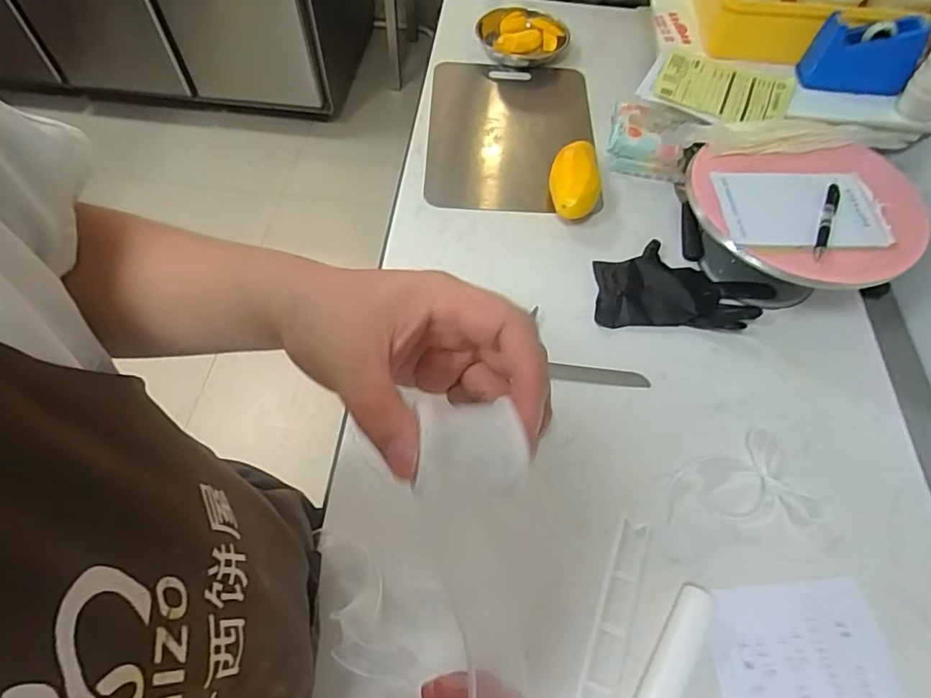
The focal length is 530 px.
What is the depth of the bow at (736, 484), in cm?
62.0
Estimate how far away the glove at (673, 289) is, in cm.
76.7
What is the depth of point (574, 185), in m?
0.81
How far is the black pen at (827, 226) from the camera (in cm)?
65.4
